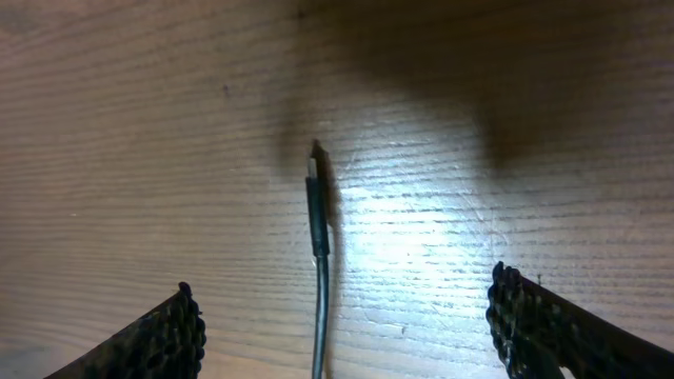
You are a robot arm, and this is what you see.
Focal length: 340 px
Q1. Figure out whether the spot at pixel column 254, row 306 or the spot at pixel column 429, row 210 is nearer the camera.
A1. The spot at pixel column 429, row 210

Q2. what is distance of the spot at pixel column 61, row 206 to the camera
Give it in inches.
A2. Roughly 6.9in

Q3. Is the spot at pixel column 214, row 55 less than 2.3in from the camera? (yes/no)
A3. No

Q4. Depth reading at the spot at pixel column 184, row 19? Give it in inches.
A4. Roughly 4.8in

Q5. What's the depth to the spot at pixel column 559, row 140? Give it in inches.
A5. Roughly 4.2in

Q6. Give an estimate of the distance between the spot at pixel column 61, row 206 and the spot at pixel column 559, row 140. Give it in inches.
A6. Roughly 8.9in

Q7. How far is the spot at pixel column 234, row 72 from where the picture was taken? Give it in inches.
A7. Roughly 4.9in

